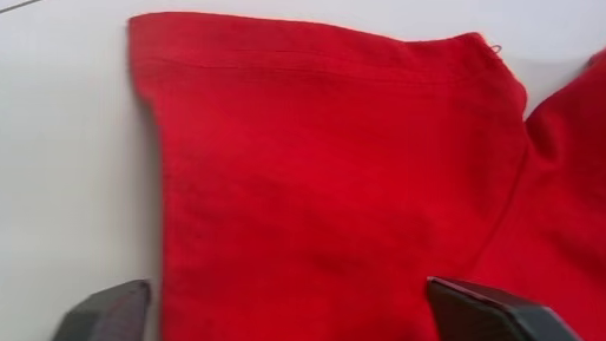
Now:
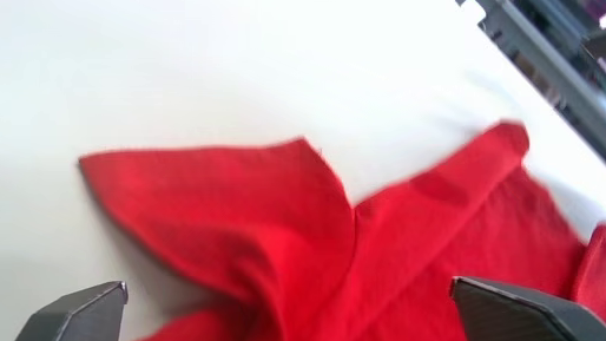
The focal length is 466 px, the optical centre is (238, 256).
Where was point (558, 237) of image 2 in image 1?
out of view
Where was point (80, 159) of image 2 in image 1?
moved
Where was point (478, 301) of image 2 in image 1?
on the gripper
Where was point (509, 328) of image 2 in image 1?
on the gripper
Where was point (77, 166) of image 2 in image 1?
moved
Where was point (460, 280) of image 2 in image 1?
on the gripper
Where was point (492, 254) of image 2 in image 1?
out of view
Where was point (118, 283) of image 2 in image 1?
on the gripper
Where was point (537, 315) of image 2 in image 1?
on the gripper
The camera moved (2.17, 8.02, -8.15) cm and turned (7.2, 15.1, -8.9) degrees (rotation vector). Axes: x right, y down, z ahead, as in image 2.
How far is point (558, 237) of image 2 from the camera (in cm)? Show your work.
In image 1: out of view, so can't triangulate
Depth by eye ≈ 29.8 cm
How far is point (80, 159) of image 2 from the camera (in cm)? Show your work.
In image 1: it moved, so can't triangulate
Depth by eye ≈ 15.8 cm
